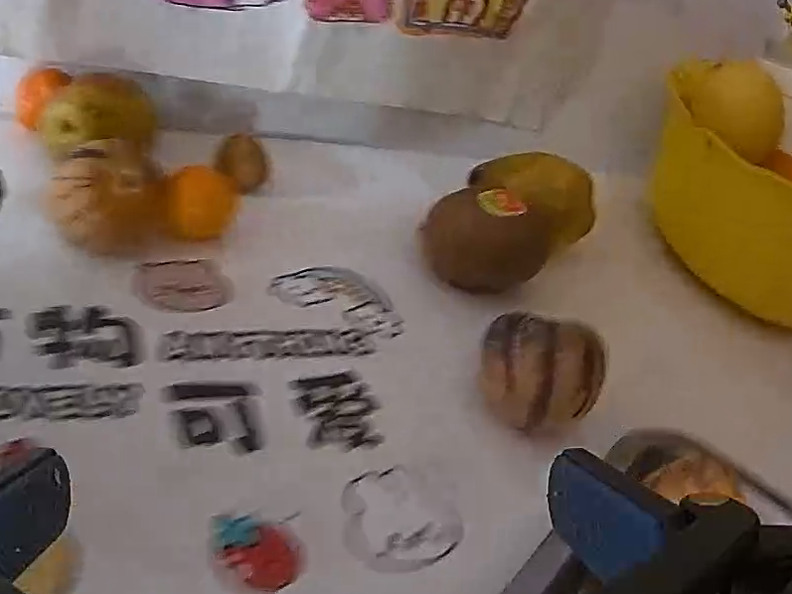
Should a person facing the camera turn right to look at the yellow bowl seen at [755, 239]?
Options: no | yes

no

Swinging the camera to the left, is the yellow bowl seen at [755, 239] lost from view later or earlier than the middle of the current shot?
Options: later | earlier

earlier

